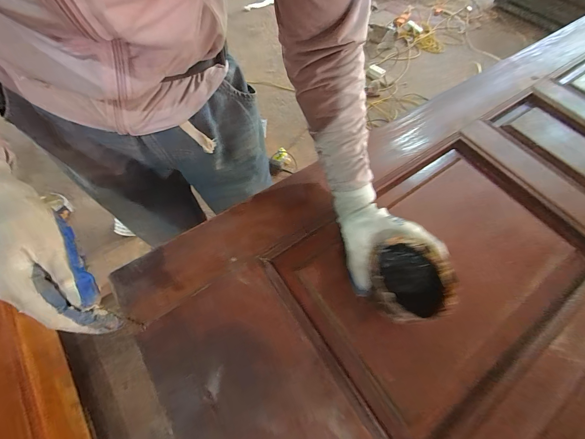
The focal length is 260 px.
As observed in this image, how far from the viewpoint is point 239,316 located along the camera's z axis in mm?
334

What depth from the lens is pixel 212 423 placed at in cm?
28.3

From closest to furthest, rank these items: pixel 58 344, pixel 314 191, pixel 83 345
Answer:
pixel 314 191 < pixel 58 344 < pixel 83 345

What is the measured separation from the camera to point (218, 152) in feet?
1.495

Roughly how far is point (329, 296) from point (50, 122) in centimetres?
42.6

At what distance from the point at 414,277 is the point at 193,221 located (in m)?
0.538

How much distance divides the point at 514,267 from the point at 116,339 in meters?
1.243

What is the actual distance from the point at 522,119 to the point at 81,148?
2.766 feet

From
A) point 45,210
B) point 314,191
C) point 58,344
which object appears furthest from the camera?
point 58,344

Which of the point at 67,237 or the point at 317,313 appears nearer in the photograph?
the point at 67,237

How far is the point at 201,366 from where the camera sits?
30.8 cm

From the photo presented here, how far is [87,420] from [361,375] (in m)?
0.958

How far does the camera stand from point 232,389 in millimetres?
298

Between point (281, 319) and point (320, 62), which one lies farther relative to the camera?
point (281, 319)

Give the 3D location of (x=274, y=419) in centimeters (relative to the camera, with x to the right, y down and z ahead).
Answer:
(-1.9, 21.8, 28.6)

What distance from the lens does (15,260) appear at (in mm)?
207

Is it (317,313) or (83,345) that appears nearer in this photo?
(317,313)

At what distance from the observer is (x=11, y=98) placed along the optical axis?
1.046ft

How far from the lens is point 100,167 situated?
0.424 m

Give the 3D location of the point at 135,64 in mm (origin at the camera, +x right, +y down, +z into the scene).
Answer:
(-156, -153, 260)

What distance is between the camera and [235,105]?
44.1 cm

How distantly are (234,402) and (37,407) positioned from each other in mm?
942

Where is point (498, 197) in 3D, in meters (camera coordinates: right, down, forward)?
(0.349, -0.038, 0.445)
